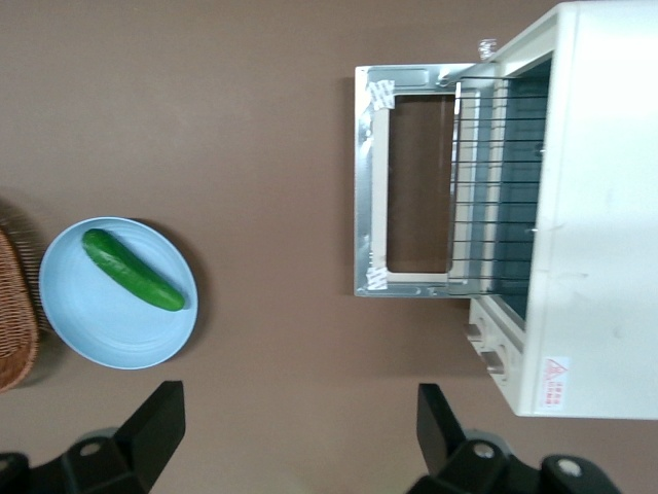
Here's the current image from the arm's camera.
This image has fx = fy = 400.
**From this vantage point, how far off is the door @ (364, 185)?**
49.5 centimetres

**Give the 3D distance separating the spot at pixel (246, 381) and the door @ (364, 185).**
34.5 centimetres

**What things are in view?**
A white toaster oven with its door open and a wire rack, a cucumber on a light blue plate, part of a brown basket, and two black gripper fingers.

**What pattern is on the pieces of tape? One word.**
Striped

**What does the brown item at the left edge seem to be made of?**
Woven wicker

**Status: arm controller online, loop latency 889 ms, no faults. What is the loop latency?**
889 ms

